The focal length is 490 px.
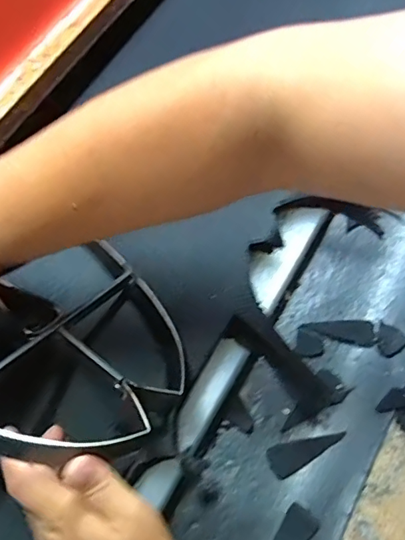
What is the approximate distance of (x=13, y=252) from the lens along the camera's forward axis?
310 millimetres

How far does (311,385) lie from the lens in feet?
1.34

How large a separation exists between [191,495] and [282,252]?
0.772ft

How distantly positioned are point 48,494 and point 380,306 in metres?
0.33

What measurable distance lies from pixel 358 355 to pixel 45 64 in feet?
1.34

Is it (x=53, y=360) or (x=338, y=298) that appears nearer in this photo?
(x=53, y=360)

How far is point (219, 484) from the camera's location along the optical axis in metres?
0.42

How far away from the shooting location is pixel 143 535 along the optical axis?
305 millimetres

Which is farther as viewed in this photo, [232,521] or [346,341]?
[346,341]

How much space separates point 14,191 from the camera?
295 millimetres

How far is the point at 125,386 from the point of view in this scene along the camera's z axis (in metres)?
0.35

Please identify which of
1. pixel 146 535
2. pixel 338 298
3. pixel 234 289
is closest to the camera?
pixel 146 535

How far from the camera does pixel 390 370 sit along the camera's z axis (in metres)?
0.43

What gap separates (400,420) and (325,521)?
0.10m

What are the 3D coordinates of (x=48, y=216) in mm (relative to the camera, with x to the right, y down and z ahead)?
(-90, -31, 299)

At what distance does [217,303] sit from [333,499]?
0.619 feet

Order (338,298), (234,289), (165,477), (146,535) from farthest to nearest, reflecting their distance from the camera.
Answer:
1. (338,298)
2. (234,289)
3. (165,477)
4. (146,535)

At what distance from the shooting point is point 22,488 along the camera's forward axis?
1.043 ft

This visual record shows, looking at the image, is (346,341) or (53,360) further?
(346,341)

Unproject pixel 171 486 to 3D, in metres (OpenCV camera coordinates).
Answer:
(-0.024, 0.170, 0.379)

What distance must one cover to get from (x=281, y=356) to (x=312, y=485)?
0.11m

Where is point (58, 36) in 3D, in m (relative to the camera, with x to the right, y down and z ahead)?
(-0.140, -0.228, 0.498)

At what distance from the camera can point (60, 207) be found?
296mm
